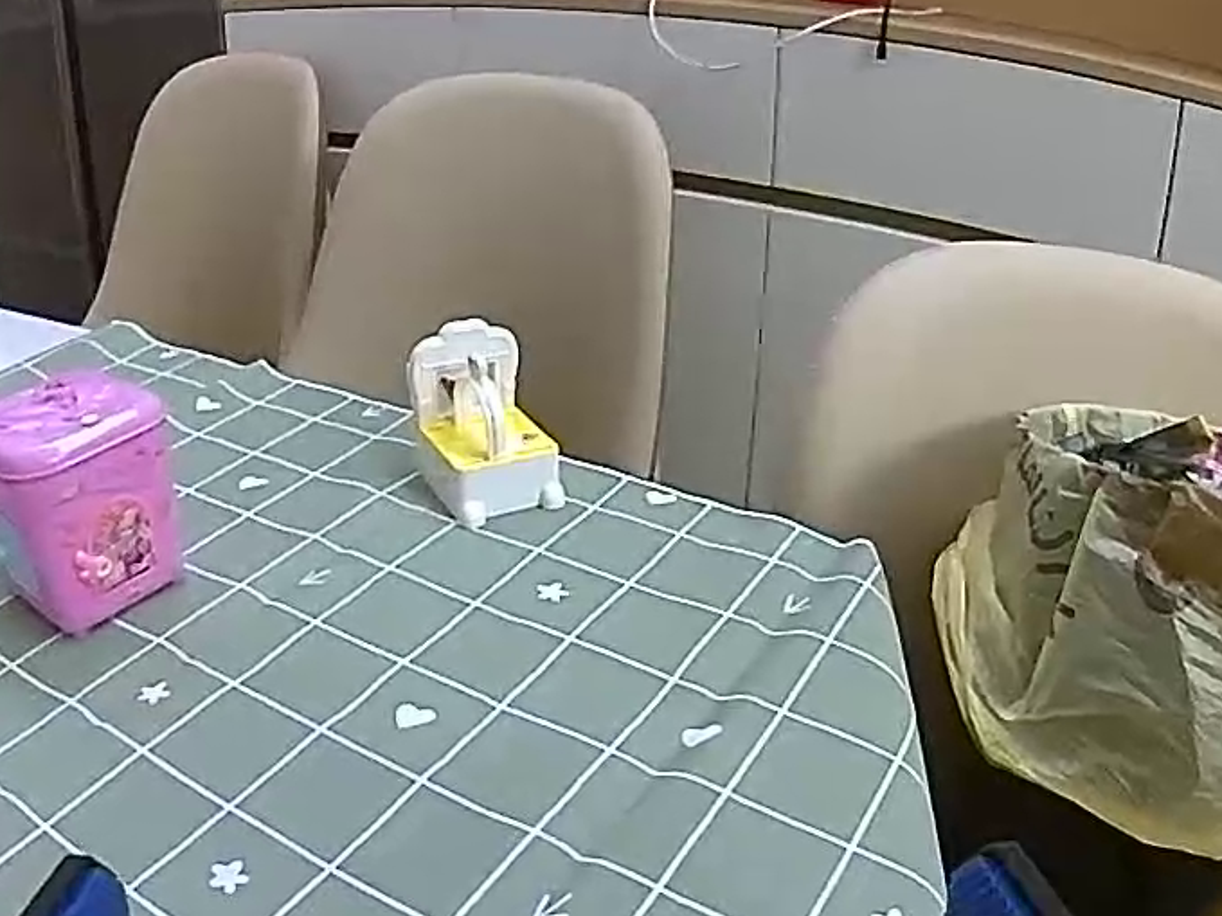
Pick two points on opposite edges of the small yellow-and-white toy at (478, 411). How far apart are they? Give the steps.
Physical size ≈ 10.2 cm
Endpoints: (458, 320), (502, 516)
Size in pixels = sqrt((502 - 458)^2 + (516 - 320)^2) = 201 px
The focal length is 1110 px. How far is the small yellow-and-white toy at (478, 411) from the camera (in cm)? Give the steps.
Depth = focal length * physical size / size in pixels = 1110 * 10.2 / 201 = 56.3 cm
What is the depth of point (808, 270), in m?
1.14
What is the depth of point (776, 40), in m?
1.03
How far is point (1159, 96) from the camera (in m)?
0.84
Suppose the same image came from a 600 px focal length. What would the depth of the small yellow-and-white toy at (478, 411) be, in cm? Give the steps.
Depth = focal length * physical size / size in pixels = 600 * 10.2 / 201 = 30.4 cm
